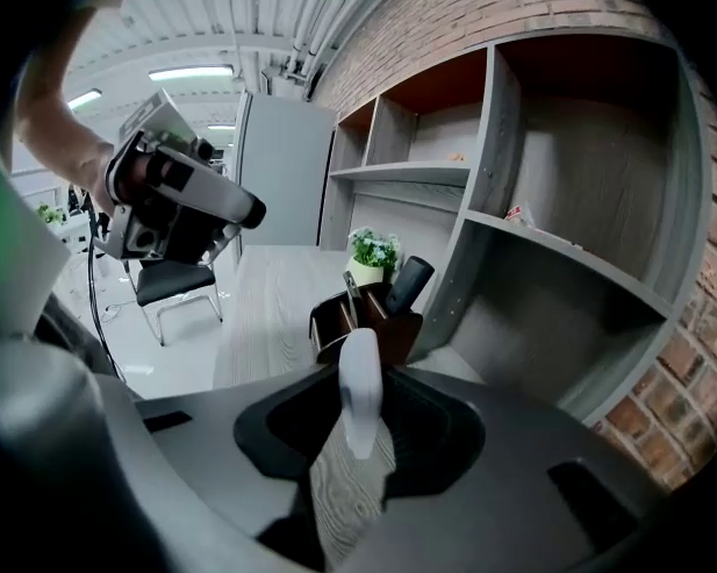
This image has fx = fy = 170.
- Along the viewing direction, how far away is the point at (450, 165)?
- I'd estimate 0.198m.
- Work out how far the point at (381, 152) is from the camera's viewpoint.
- The depth is 0.388m.
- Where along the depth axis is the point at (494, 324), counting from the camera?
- It's roughly 0.278m from the lens.
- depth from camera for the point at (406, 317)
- That's 0.236m.
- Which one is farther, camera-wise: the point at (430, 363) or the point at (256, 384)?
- The point at (430, 363).
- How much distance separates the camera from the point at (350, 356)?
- I'd estimate 0.100m.
